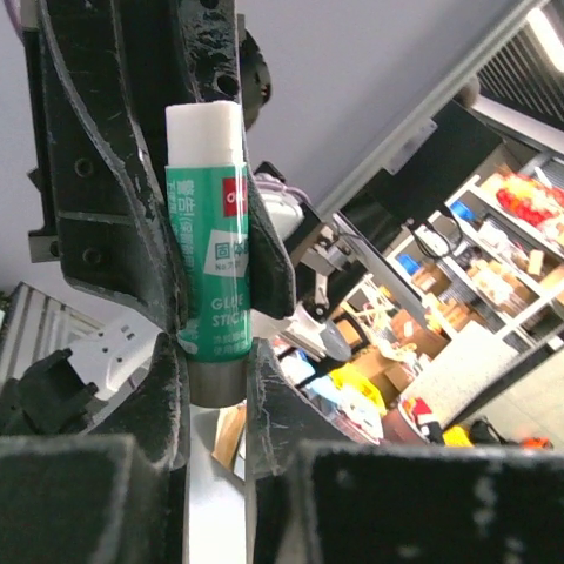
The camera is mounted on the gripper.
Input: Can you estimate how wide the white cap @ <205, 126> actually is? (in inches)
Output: approx. 0.7 inches
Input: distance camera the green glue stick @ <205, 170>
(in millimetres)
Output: approx. 116 millimetres
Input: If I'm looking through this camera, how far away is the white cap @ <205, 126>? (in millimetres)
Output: approx. 116 millimetres
